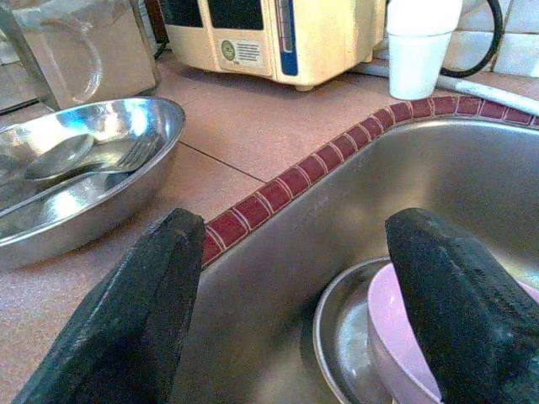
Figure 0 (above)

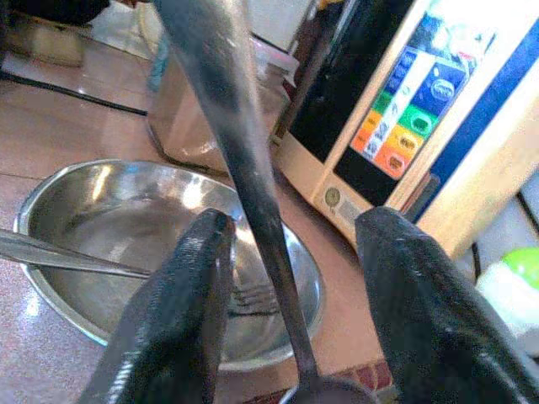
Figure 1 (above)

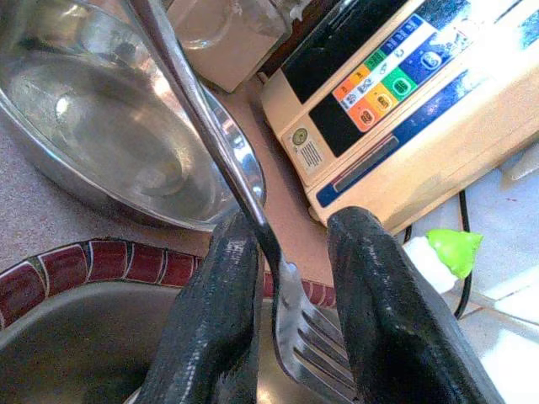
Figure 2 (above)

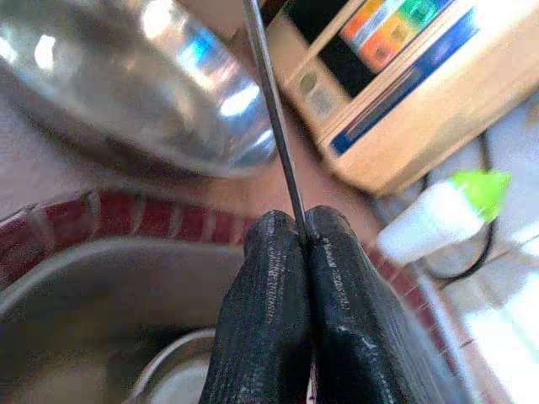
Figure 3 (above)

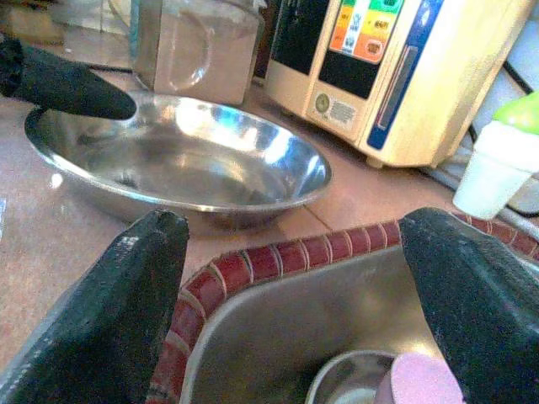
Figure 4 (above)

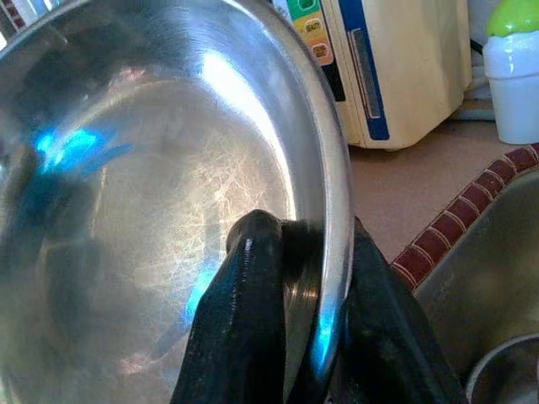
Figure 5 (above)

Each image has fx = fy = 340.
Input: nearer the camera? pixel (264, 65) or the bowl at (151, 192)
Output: pixel (264, 65)
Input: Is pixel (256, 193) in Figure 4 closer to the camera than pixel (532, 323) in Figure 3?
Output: yep
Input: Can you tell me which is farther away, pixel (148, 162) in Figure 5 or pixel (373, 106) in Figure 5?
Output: pixel (373, 106) in Figure 5
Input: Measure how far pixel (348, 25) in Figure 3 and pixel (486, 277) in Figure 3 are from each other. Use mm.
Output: around 276 mm
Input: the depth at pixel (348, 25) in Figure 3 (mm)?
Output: around 302 mm
